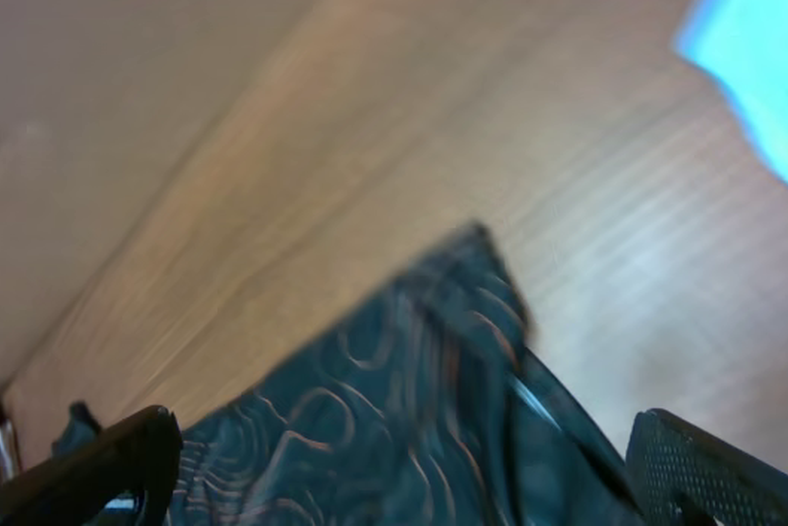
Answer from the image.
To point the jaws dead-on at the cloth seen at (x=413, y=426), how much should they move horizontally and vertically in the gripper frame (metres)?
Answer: 0.005 metres to the right; 0.156 metres down.
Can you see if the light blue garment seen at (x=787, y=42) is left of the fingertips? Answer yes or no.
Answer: No.
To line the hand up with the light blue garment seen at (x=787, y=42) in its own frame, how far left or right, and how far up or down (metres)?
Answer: 0.168 metres to the right; 0.069 metres up.
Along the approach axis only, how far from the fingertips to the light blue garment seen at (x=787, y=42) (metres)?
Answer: 0.160 metres.
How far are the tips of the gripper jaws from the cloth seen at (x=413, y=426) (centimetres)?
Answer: 22.6 centimetres.
